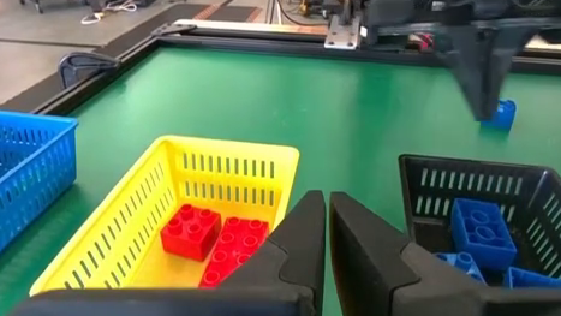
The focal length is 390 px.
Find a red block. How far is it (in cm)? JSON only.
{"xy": [190, 231], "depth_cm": 27.6}
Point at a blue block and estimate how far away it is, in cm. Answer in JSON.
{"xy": [478, 226], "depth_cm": 27.7}
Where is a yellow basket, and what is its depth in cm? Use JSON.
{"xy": [228, 177], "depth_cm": 31.2}
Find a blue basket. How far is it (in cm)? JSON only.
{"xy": [6, 147], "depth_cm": 35.9}
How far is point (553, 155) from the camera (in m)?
0.401
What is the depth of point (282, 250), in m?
0.070
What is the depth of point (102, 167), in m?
0.374
